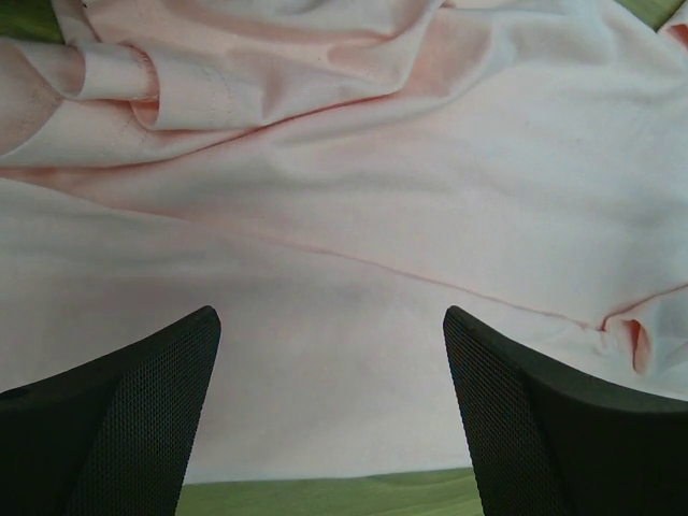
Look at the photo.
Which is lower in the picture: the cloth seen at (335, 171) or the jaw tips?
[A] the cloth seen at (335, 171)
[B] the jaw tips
B
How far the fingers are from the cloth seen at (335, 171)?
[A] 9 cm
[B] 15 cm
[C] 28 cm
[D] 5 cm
A
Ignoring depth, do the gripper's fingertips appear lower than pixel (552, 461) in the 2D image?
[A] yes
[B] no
B
